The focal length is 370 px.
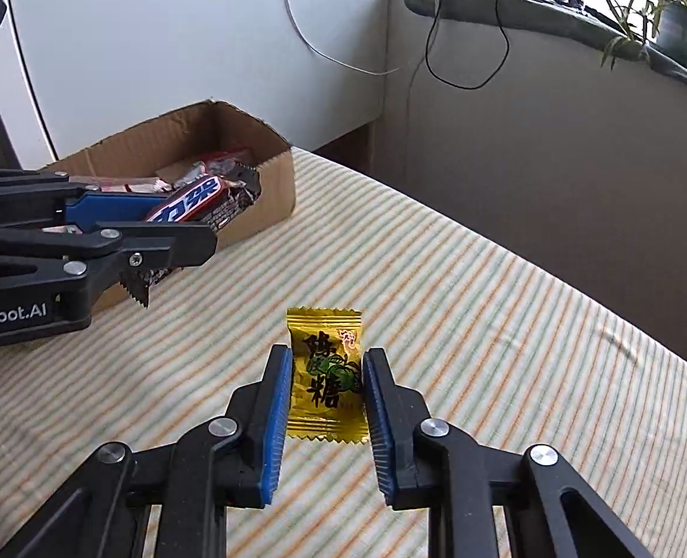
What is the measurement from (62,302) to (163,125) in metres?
0.32

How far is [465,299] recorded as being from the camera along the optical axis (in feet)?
0.82

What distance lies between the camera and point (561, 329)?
0.762ft

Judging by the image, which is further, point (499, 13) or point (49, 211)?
point (499, 13)

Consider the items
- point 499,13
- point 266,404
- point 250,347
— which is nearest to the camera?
point 266,404

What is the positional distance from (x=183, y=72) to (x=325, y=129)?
31.2 cm

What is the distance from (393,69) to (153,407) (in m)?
0.70

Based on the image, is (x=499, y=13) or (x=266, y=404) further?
(x=499, y=13)

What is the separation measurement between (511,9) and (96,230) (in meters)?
0.64

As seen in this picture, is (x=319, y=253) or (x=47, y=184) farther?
(x=319, y=253)

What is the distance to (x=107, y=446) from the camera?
2.49 inches

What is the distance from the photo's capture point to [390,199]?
322mm

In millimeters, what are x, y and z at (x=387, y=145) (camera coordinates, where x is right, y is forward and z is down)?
(97, 760, -289)

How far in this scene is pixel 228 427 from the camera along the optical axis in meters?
0.08

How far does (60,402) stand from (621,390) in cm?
38.1

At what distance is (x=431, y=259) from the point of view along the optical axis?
27.5 cm

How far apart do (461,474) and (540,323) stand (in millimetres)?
210

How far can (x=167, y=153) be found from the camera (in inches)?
13.48

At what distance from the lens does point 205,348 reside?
0.22m

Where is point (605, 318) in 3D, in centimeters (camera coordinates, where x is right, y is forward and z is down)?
(20.8, 23.7, 3.3)

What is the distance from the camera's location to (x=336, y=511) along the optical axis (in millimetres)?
158

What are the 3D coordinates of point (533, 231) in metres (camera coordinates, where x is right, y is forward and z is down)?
(0.366, 0.634, -0.087)

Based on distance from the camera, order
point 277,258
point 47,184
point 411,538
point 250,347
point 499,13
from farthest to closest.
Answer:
point 499,13 > point 277,258 > point 250,347 > point 411,538 > point 47,184
